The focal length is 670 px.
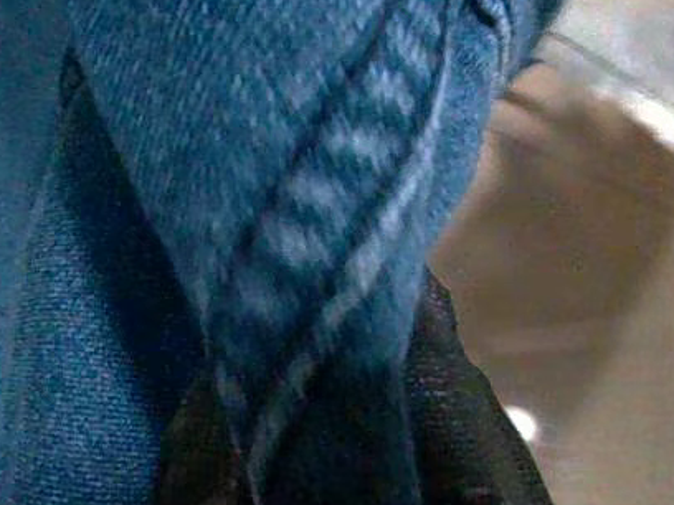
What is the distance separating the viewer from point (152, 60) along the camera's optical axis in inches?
2.35

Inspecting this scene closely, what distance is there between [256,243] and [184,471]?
0.024 m

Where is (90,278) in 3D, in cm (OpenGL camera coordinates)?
(-3.5, -0.4, -9.2)

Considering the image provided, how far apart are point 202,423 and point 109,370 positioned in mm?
29

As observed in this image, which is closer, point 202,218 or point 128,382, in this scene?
point 202,218

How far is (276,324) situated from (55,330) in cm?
4.9

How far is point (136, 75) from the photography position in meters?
0.061

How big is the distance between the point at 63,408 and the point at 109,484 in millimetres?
12

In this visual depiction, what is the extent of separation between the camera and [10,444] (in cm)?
9.2

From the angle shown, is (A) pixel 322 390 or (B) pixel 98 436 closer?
(A) pixel 322 390

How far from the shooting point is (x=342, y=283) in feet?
0.189

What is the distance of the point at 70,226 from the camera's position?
95 mm

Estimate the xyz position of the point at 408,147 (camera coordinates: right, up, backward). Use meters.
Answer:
(0.006, 0.010, -0.061)

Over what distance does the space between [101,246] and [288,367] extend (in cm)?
4.6

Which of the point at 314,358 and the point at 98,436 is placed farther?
the point at 98,436

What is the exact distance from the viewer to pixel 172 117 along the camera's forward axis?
59 millimetres

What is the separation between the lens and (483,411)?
66mm

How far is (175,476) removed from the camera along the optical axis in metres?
0.065

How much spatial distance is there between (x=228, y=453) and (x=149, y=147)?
0.098 ft

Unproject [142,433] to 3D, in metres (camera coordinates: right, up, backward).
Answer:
(-0.026, -0.024, -0.088)

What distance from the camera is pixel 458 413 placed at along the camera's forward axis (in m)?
0.064
